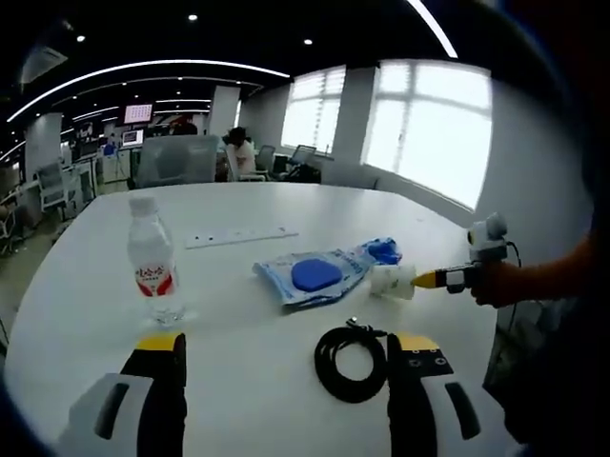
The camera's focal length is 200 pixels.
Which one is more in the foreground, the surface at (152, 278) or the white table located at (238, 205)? surface at (152, 278)
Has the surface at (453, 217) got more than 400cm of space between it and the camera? No
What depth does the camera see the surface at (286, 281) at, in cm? 34.2
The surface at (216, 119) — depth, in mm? 4563
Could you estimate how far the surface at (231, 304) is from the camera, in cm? 29.3
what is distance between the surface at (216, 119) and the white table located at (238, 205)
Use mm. 5505
